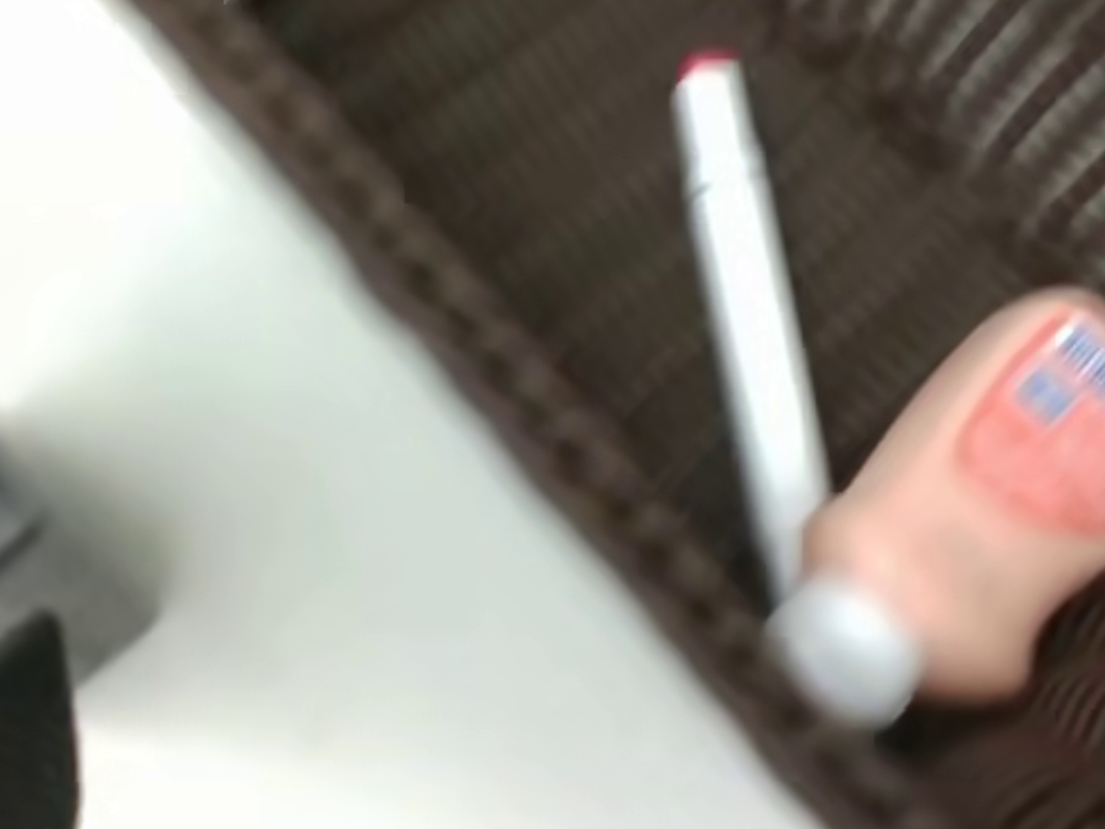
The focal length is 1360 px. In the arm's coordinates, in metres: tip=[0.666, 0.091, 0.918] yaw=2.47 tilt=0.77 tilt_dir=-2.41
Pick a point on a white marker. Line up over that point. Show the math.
White marker: at (751, 315)
Going straight down, the gripper lands at: (432, 772)
Gap right in the picture ≈ 0.075 m
Gap up in the picture ≈ 0.106 m
Picture right, in the arm's axes = (cos(yaw), sin(yaw)) = (cos(2.47), sin(2.47)) = (-0.783, 0.622)
Picture up, in the arm's axes = (-sin(yaw), cos(yaw)) = (-0.622, -0.783)
Move = gap right × picture right + gap up × picture up = 0.075 × (-0.783, 0.622) + 0.106 × (-0.622, -0.783) = (-0.125, -0.036) m
New position = tip + move = (0.666, 0.091) + (-0.125, -0.036) = (0.541, 0.055) m
Length of the move = √((-0.125)² + (-0.036)²) = 0.130 m
Lined up before moving (within 0.02 m)? 0.130 ≥ 0.02, so no
